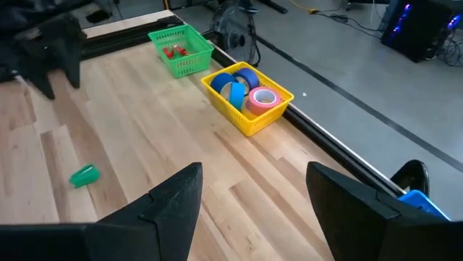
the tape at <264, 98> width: 0.06 metres.
